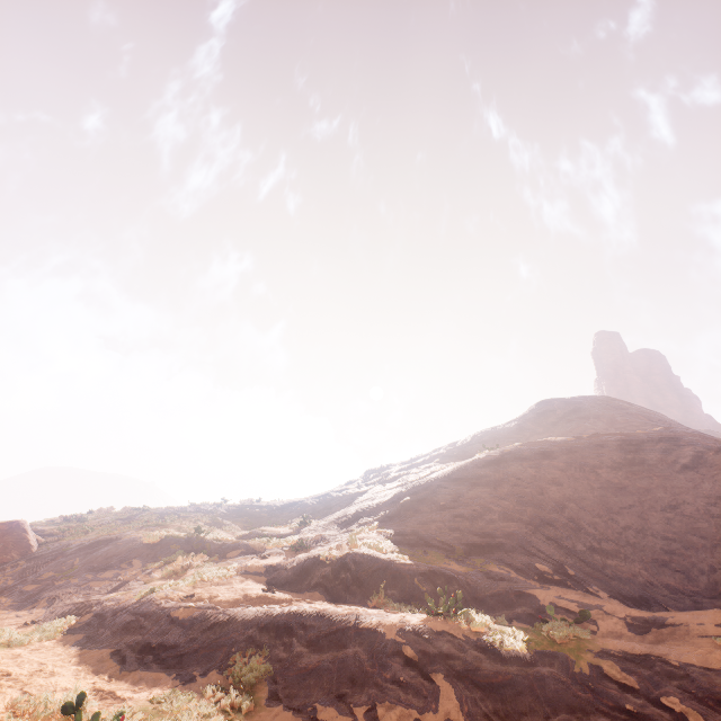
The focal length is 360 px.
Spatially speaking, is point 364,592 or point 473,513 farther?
point 473,513

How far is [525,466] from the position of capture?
16.0 m

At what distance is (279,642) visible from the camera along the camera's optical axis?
6.75 m

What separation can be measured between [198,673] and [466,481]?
476 inches

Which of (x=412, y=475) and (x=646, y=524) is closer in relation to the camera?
(x=646, y=524)

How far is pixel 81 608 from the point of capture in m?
10.5

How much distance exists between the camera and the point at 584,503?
13.5m

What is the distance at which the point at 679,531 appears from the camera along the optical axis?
39.0ft

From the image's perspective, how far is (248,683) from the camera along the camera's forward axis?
5812 mm

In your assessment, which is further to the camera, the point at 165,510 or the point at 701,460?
the point at 165,510

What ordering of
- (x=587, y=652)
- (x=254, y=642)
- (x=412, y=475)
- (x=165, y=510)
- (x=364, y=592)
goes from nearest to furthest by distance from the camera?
(x=587, y=652), (x=254, y=642), (x=364, y=592), (x=412, y=475), (x=165, y=510)

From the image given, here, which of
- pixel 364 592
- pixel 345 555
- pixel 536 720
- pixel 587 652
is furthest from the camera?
pixel 345 555

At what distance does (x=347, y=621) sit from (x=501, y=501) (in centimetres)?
895

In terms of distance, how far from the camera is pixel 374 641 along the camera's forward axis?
625 cm

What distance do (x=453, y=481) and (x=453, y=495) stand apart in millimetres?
1408

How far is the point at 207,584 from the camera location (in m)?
10.8

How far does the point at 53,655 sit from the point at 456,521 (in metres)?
11.4

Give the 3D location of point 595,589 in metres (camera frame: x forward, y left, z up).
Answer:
(9.44, -6.15, -6.00)

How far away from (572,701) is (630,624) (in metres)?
3.43

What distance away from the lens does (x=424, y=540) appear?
39.7 ft

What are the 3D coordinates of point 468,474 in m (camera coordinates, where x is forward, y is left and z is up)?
(16.44, -4.91, -5.21)

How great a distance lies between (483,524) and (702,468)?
883 centimetres

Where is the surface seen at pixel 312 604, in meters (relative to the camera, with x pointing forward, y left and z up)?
(7.67, 1.02, -5.19)
